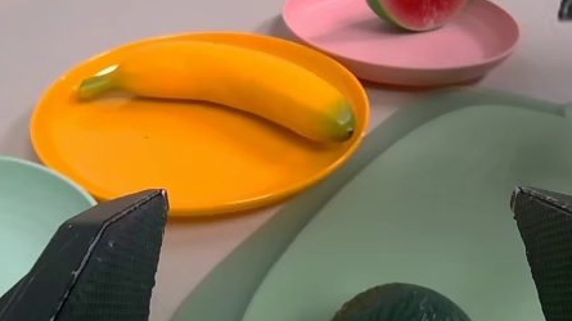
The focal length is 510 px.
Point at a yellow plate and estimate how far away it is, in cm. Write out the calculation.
Pixel: (220, 159)
Endpoints: (31, 125), (366, 125)
Size in the image = 366 - 31 = 335 px
Real size ~ 17.9 cm
Depth = focal length * real size / size in the image = 510 * 17.9 / 335 = 27.3 cm
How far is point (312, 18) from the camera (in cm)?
42.1
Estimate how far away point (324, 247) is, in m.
0.218
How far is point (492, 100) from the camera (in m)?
0.321
